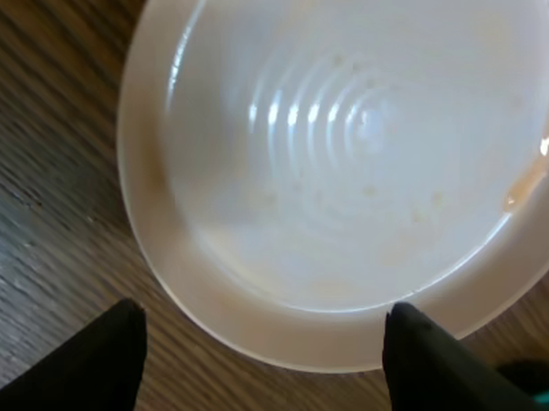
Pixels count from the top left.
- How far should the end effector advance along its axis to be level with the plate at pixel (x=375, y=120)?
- Looks like 83 mm.
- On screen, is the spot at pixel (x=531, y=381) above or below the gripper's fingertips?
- The spot at pixel (x=531, y=381) appears below the gripper's fingertips in the photo.
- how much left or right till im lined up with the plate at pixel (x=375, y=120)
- Probably 41 mm to the right.
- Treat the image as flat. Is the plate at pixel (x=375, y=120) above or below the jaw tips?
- The plate at pixel (x=375, y=120) appears above the jaw tips in the image.
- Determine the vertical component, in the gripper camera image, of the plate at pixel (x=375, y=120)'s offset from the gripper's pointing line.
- You need 14 mm up.
